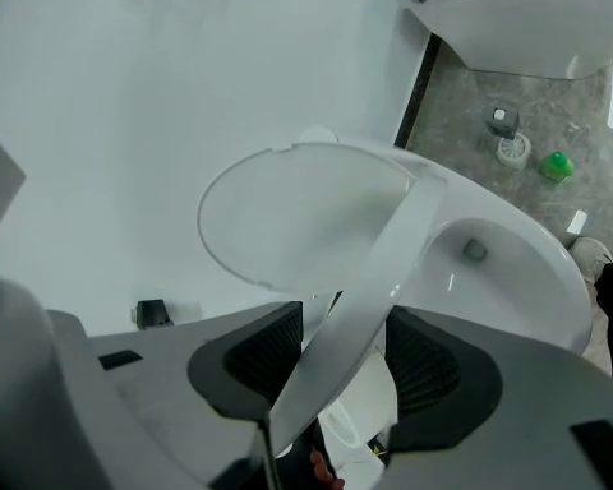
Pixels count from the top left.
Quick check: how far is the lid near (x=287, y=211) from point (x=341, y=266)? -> About 7.5 inches.
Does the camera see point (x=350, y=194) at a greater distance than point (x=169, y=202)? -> No.
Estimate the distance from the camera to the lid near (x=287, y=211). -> About 13.5 inches.
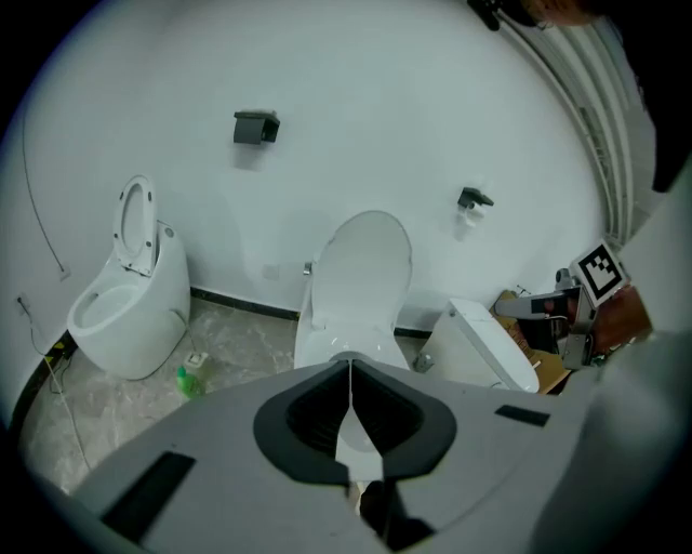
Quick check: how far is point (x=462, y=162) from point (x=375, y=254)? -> About 27.8 inches.
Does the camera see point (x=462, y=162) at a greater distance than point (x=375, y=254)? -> Yes.
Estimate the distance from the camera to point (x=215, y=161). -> About 22.1 inches.
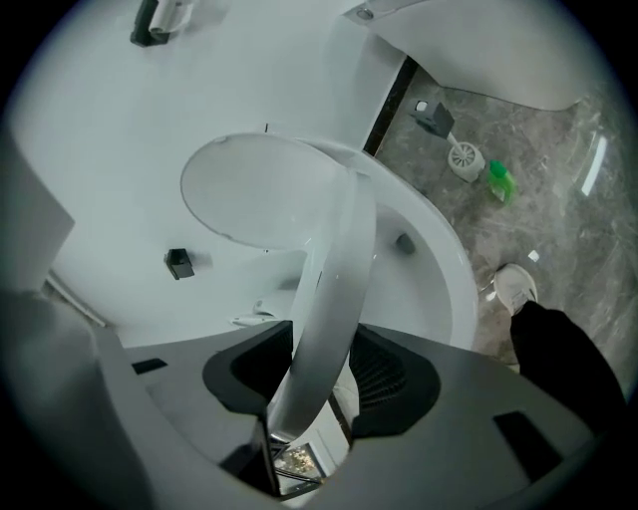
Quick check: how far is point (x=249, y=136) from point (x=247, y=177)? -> About 3.9 inches.
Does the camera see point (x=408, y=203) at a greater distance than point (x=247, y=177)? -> No.
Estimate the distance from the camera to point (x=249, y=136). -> About 10.4 inches.
